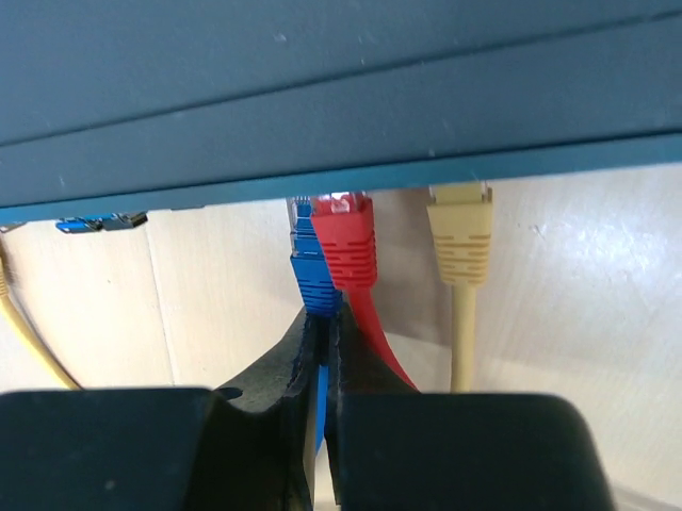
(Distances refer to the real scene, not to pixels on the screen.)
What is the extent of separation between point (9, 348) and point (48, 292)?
0.226 feet

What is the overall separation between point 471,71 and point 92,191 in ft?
0.292

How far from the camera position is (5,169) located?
0.341 ft

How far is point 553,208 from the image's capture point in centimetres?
11.0

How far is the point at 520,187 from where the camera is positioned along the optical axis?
0.110m

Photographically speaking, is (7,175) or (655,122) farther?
(7,175)

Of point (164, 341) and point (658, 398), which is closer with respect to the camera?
point (658, 398)

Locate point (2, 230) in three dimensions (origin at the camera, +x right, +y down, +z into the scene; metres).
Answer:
(-0.146, -0.012, 0.179)

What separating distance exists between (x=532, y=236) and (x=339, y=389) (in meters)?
0.073

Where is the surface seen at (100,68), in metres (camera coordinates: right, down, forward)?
(-0.047, -0.037, 0.081)

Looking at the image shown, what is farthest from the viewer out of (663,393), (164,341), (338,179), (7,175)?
(164,341)

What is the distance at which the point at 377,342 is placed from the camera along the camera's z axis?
114 mm

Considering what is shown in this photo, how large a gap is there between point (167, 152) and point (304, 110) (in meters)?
0.034

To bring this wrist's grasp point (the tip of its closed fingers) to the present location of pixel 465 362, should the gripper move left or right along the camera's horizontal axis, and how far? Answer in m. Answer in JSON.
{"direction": "right", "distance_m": 0.041}

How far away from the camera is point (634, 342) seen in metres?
0.121

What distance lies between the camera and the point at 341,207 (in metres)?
0.095

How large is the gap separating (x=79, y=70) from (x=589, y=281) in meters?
0.133

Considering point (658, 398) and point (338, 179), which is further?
point (658, 398)

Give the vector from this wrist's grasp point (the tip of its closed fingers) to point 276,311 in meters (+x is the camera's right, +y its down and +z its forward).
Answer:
(-0.020, 0.000, 0.008)

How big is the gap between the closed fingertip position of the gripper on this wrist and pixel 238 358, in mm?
52

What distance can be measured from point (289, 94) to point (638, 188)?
0.087 m

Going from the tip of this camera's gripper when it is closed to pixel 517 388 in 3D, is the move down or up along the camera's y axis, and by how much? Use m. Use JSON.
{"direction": "down", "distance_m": 0.025}

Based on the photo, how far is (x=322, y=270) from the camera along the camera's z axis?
119 mm

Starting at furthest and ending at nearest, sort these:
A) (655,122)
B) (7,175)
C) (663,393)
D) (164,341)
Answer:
(164,341), (663,393), (7,175), (655,122)

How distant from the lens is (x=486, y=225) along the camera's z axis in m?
0.088

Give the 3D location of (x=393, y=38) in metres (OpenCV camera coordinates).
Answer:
(0.008, -0.034, 0.064)

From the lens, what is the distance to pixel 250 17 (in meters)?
0.068
